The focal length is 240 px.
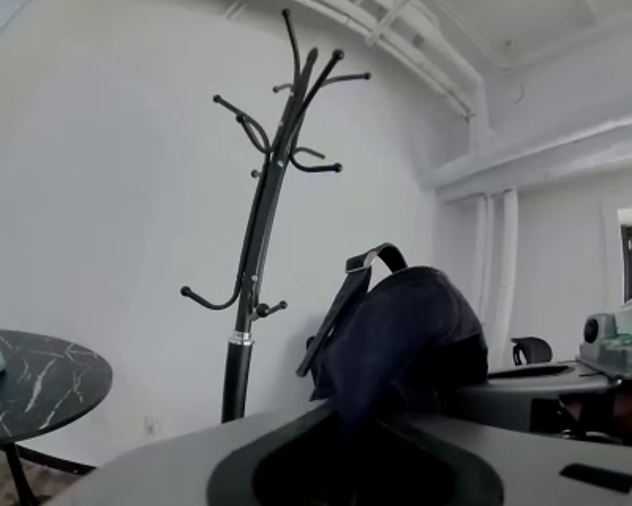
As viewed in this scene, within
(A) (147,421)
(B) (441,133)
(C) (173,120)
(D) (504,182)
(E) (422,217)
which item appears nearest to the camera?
(A) (147,421)

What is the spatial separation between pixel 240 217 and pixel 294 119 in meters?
0.670

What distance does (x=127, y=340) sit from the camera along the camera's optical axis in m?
0.854

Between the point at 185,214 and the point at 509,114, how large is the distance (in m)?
2.110

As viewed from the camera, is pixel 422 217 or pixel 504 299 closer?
pixel 504 299

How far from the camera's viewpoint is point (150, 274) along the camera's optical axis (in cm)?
93.0

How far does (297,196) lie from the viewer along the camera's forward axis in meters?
1.228

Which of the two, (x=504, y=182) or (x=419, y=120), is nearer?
(x=504, y=182)

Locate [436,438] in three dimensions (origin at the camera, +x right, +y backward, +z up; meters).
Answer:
(0.035, -0.053, -0.056)

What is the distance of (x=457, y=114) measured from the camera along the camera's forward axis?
167.2 cm

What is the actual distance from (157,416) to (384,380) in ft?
4.172

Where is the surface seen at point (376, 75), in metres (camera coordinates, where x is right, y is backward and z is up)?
(0.411, -1.552, 1.334)

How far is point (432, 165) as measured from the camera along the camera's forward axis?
1674 mm

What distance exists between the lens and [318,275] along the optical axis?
4.021 feet

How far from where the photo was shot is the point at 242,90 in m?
1.166

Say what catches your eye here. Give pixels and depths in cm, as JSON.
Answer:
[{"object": "backpack", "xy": [400, 332], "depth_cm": 9.7}, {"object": "stand", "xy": [252, 244], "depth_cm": 47.5}]

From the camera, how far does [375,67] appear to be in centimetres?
155.9

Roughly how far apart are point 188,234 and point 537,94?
2.336 meters
